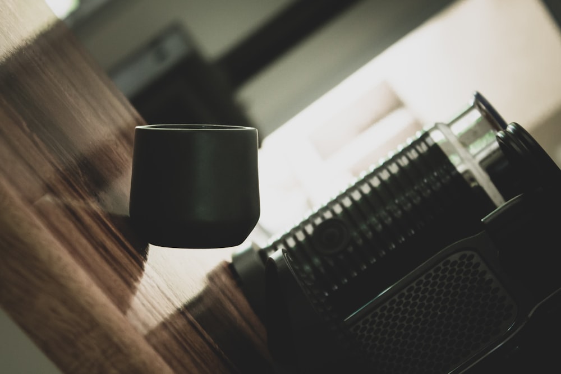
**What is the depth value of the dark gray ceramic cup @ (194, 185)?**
34.3 cm

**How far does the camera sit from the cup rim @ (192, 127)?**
41.7 cm

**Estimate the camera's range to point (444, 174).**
45.1 cm

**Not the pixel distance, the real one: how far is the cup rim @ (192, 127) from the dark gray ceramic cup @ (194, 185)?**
8.4 cm

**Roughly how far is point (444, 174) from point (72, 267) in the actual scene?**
27.3 cm

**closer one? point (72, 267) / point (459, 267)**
point (72, 267)

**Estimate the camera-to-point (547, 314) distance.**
36.1 cm

